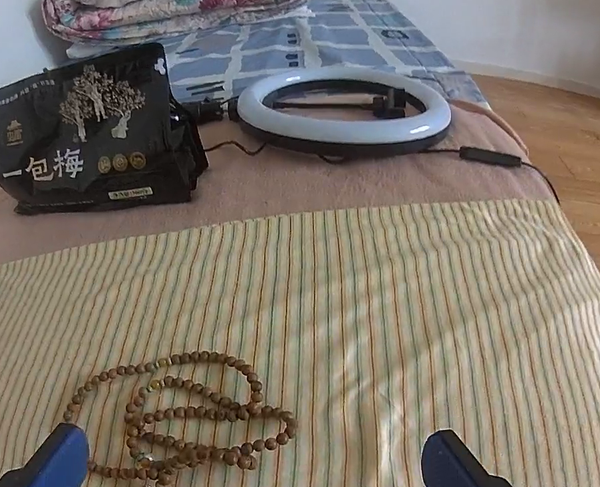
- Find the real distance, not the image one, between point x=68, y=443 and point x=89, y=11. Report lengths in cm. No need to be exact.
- 118 centimeters
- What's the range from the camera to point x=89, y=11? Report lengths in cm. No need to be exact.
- 89 centimeters
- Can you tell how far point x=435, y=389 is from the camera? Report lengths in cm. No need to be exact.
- 22 centimeters
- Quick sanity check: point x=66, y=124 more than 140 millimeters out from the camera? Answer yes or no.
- Yes
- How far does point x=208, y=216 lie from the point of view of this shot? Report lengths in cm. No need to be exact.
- 36 centimeters
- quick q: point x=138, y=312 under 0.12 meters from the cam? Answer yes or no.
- No
